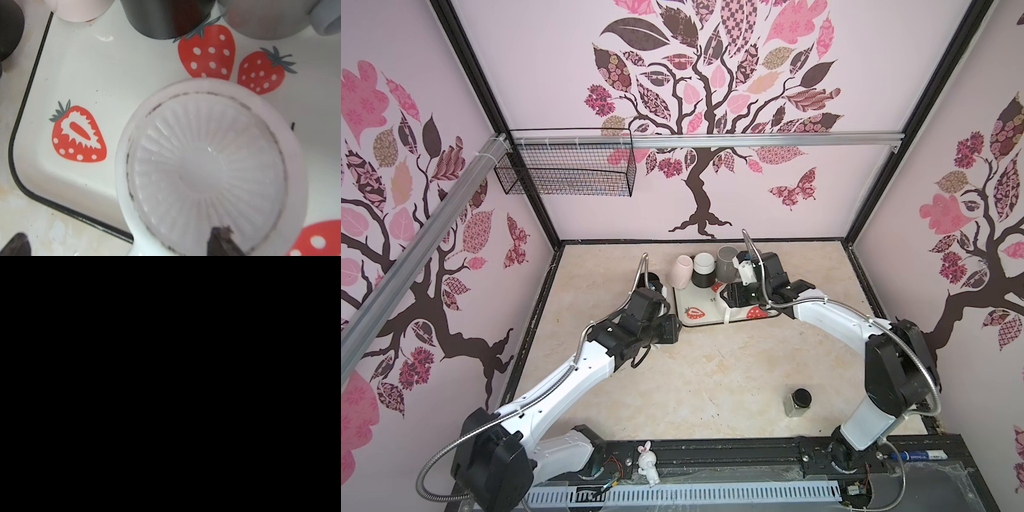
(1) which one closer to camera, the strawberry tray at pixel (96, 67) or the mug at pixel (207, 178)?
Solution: mug
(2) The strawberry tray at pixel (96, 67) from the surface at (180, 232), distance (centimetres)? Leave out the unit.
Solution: 17.0
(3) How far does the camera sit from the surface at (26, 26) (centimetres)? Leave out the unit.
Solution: 27.8
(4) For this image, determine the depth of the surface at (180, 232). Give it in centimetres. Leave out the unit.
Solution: 13.9
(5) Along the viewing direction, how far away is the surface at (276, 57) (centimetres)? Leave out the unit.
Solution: 23.1
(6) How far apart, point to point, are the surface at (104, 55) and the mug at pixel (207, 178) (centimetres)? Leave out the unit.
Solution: 16.4
